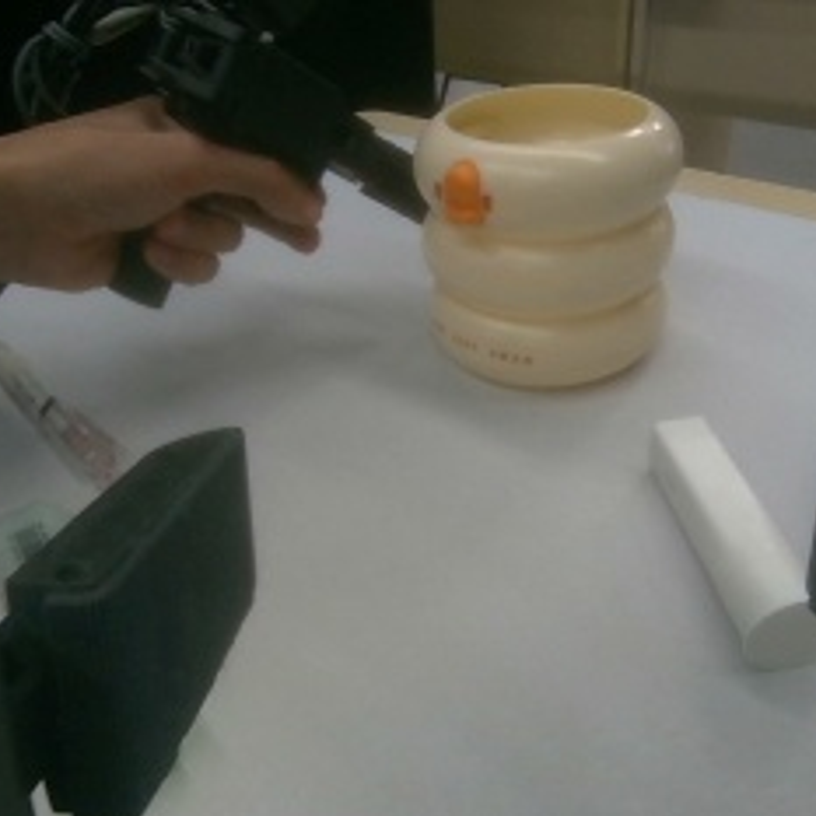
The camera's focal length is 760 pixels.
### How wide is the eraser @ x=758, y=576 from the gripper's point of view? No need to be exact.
2 centimetres.

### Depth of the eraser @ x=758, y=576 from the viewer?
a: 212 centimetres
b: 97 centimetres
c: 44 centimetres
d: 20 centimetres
d

